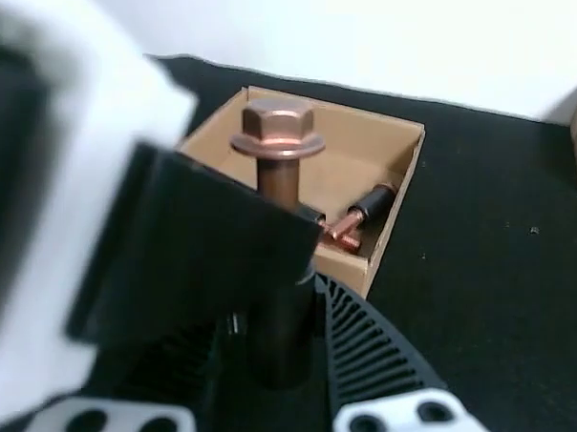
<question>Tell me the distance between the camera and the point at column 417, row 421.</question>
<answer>The depth is 3.0 in.</answer>
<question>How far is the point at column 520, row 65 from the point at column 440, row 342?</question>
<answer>11.1 in</answer>
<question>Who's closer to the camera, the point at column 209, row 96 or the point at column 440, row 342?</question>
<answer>The point at column 440, row 342 is the nearer one.</answer>
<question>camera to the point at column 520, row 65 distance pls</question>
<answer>It's roughly 15.5 in from the lens.</answer>
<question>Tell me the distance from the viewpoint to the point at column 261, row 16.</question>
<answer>Maybe 17.7 in.</answer>
